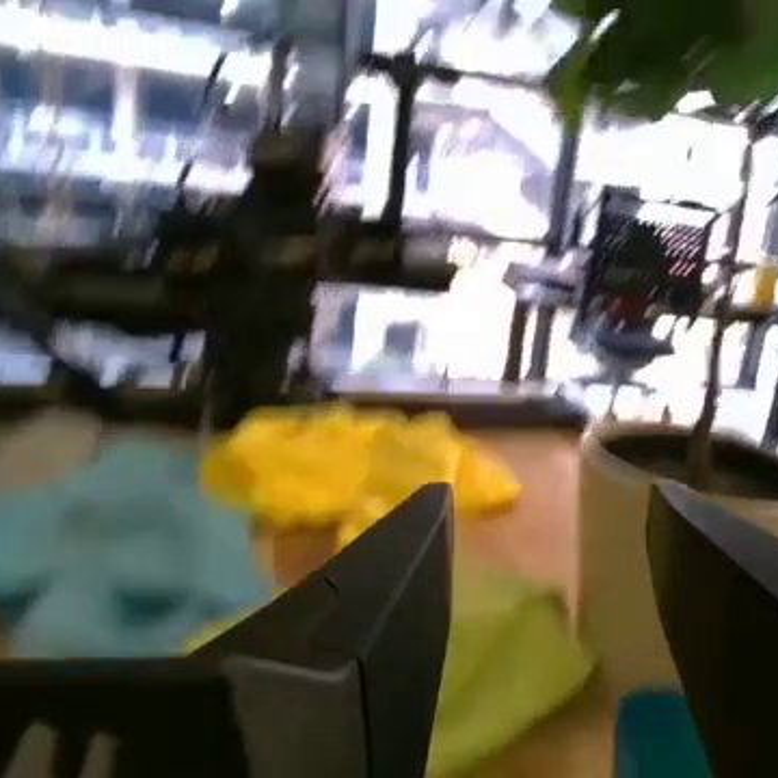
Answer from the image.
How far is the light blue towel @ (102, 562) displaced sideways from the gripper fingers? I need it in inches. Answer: left: 9.2
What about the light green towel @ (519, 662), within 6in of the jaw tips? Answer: nope
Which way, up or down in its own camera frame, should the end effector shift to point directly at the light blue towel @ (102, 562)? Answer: down
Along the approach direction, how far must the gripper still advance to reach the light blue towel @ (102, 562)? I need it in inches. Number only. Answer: 9.6
